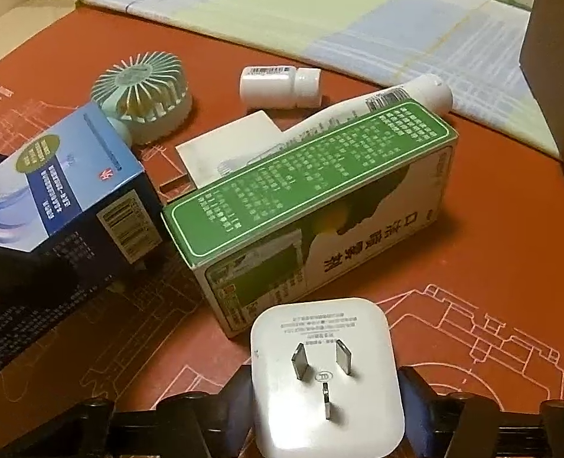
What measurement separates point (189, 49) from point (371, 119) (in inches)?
8.61

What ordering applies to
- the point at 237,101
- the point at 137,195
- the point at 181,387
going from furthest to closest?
the point at 237,101 > the point at 181,387 > the point at 137,195

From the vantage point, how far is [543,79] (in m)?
0.233

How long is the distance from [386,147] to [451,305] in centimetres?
7.4

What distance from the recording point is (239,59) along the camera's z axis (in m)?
0.311

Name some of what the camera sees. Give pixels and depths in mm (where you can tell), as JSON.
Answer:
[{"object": "red printed cardboard sheet", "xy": [476, 264], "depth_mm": 188}, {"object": "small white pill bottle", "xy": [278, 85], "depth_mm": 251}, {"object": "white tube", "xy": [375, 105]}, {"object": "white plug adapter", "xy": [328, 382], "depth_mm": 121}, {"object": "flat white card", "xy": [234, 140], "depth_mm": 216}, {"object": "long green carton", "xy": [310, 193], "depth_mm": 150}]

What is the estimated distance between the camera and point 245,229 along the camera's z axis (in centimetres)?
14.4

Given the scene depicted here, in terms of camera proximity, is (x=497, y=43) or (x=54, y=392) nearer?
(x=54, y=392)

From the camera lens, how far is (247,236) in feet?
0.467

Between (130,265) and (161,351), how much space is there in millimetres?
44

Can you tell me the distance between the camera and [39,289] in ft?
0.419

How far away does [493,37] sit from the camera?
0.980 ft

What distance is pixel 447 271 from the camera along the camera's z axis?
0.614 ft

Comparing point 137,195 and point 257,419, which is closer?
point 257,419

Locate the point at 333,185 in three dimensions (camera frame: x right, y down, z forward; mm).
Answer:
(18, -15, 152)

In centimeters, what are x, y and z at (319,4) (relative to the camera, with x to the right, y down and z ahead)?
(2.8, -19.6, 34.8)

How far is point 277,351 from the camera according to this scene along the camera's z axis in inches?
5.11

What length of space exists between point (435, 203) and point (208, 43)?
0.237m
